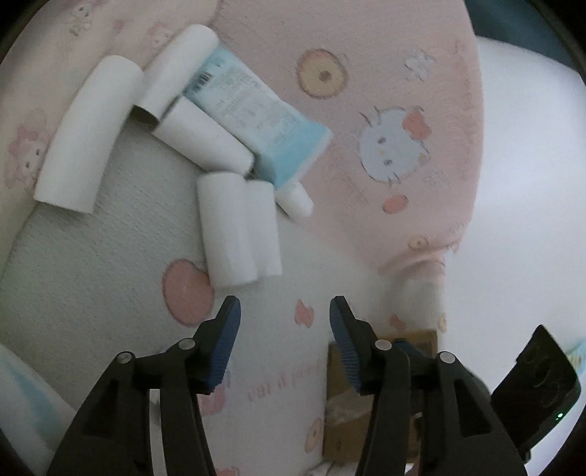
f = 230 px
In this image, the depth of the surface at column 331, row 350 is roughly 36.8cm.
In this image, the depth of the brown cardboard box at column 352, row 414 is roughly 29.1cm.
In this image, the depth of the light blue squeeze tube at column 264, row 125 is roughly 18.8cm.
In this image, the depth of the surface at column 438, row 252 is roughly 58.2cm.
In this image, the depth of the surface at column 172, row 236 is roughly 16.8cm.
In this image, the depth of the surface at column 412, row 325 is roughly 55.3cm.
